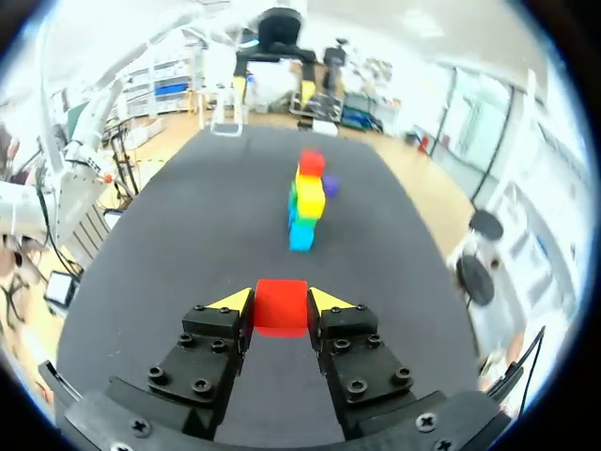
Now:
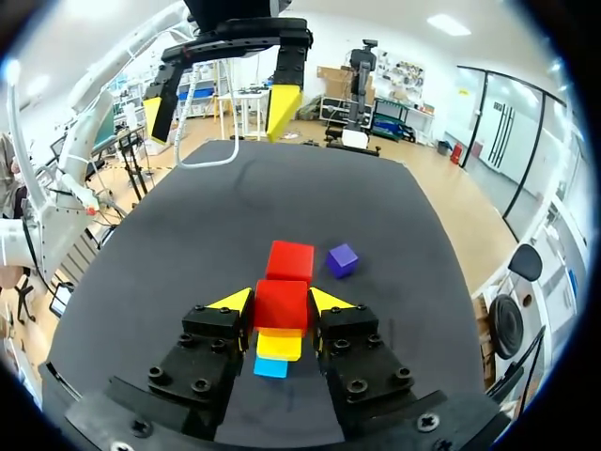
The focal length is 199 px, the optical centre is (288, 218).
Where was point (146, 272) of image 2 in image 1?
[189, 203]
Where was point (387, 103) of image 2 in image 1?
[356, 97]
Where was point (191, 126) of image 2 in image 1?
[166, 120]
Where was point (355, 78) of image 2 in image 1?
[326, 73]
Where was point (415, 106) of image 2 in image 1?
[383, 100]
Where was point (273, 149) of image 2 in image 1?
[266, 131]
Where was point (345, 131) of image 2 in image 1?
[315, 123]
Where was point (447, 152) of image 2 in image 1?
[415, 143]
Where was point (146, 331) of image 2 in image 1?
[199, 238]
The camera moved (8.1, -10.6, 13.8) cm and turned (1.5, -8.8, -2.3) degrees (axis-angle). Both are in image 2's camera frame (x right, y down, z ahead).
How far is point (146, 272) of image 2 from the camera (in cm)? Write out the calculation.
Same point in image 1: (189, 203)
Lens distortion: too large to triangulate
Depth by eye ≈ 23.6 cm
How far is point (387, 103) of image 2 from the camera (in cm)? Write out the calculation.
Same point in image 1: (356, 97)
Lens distortion: too large to triangulate
Depth by eye ≈ 311.9 cm
